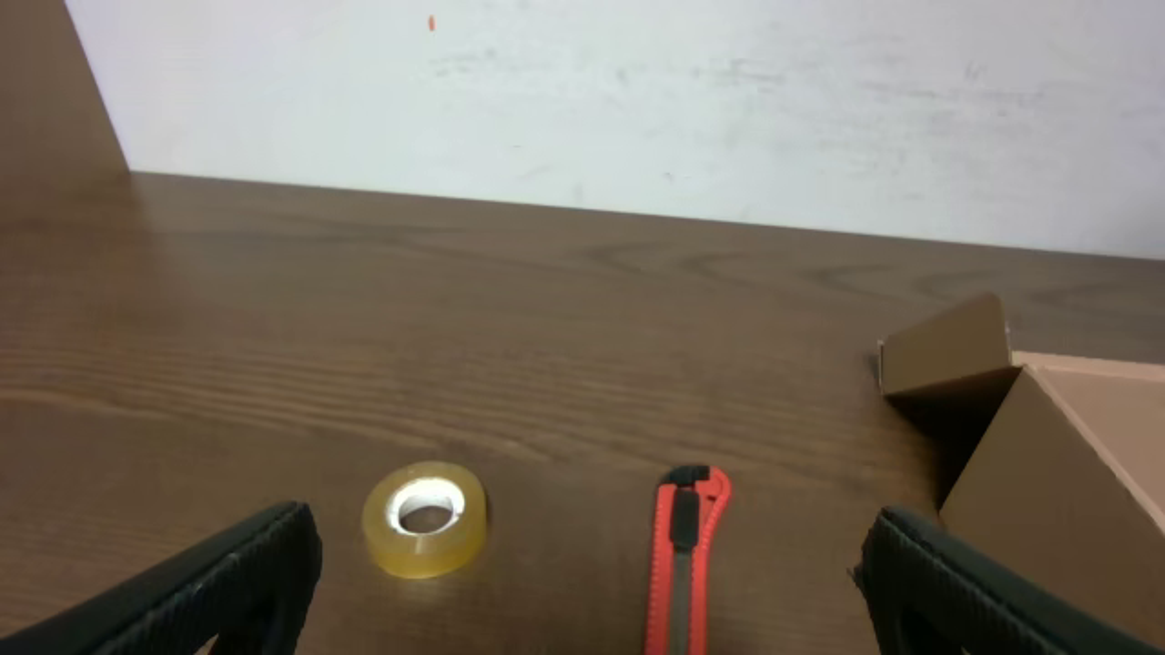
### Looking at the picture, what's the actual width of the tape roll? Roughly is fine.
0.06 m

